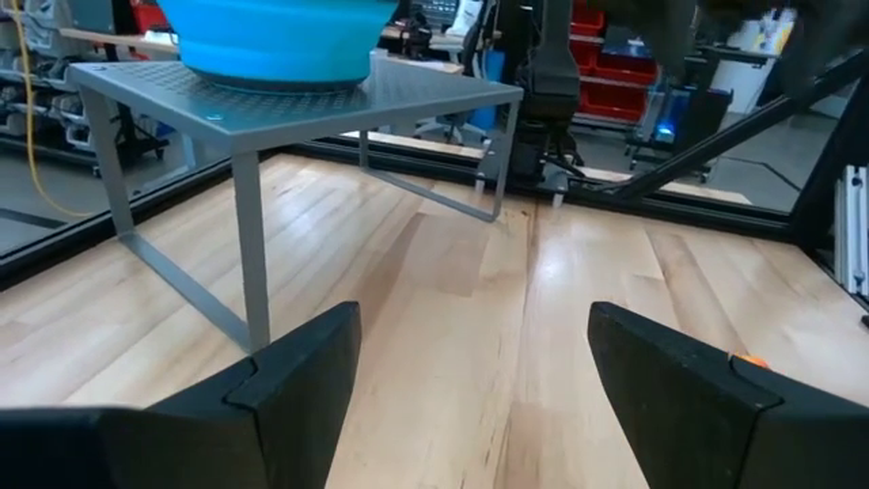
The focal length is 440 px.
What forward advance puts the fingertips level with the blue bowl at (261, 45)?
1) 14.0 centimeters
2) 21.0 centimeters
2
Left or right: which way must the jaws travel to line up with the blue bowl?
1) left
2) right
1
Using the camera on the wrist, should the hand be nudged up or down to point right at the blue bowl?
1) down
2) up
2
